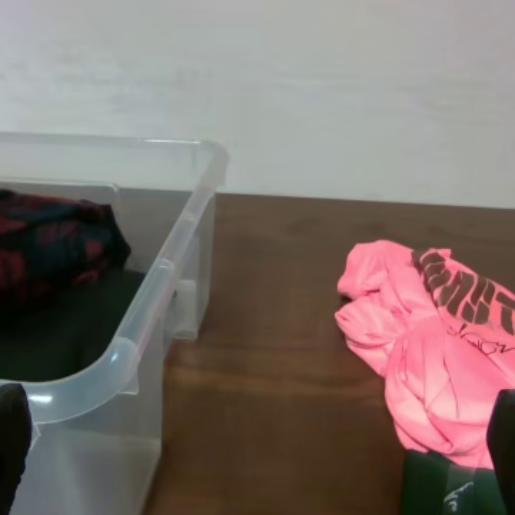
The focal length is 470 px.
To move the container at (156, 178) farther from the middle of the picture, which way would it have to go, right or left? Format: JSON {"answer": "left"}
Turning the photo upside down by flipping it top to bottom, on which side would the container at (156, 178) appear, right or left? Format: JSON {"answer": "left"}
